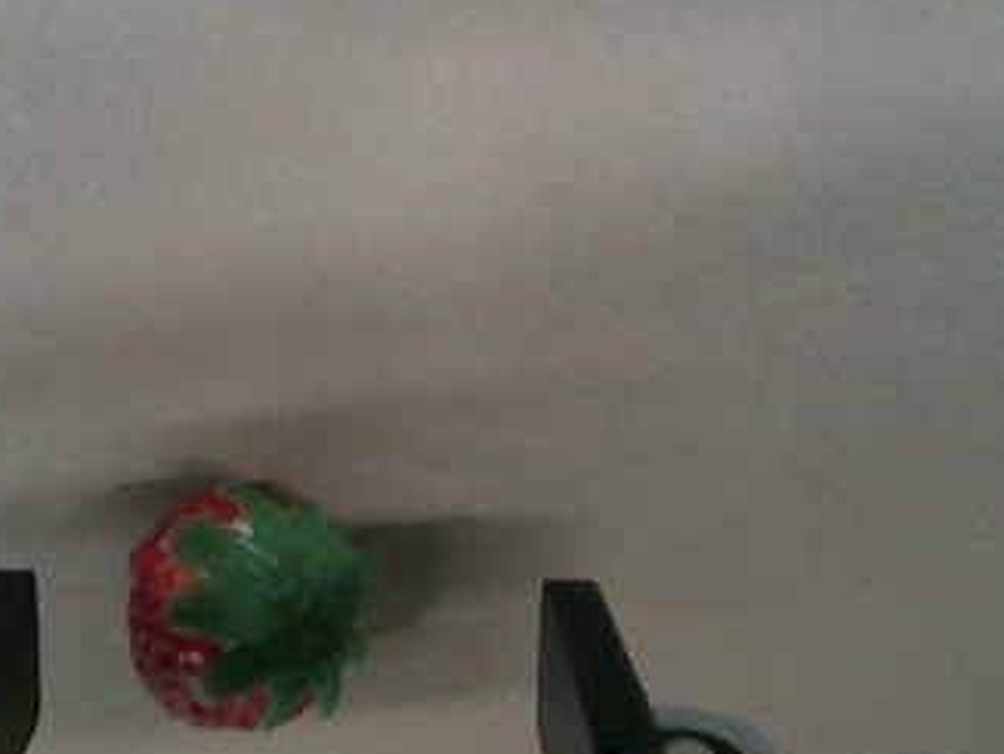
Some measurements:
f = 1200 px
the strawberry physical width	2.9 centimeters
